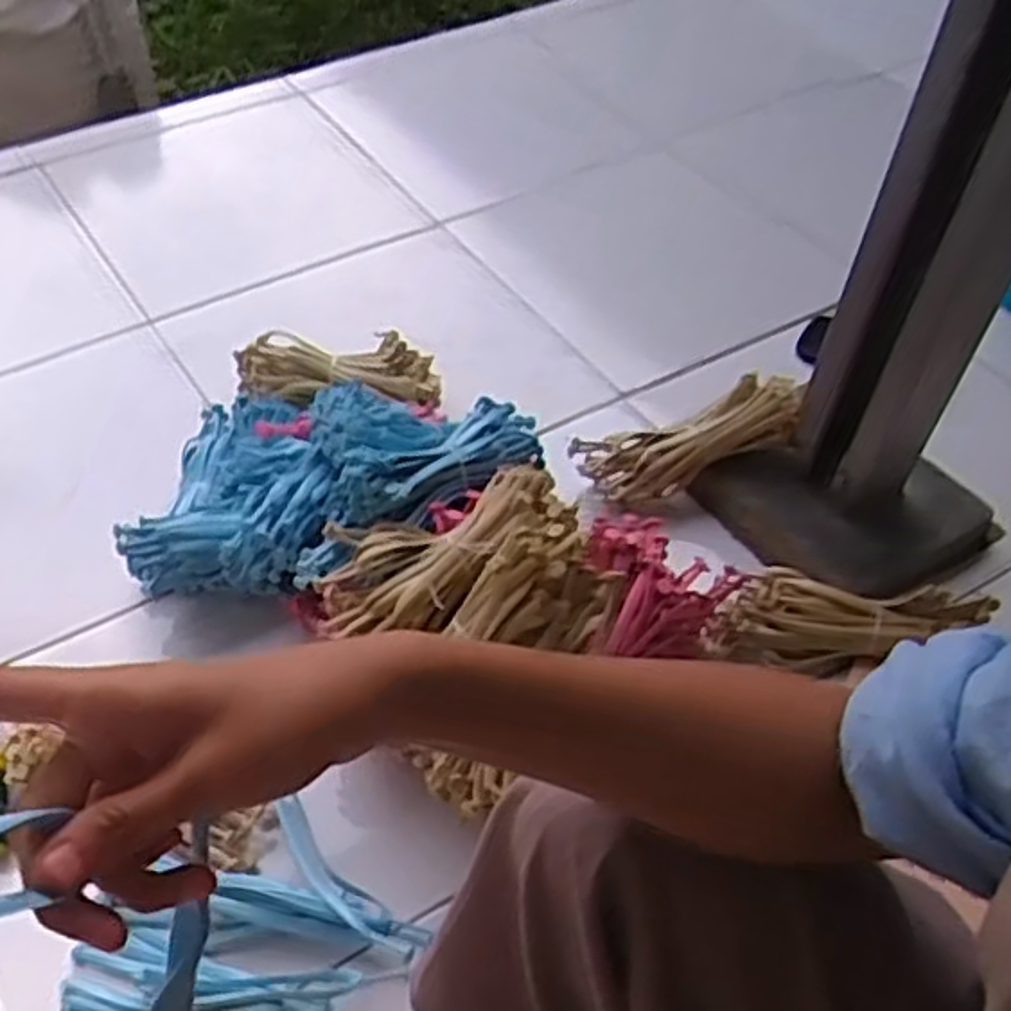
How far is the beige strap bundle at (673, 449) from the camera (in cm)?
102.1
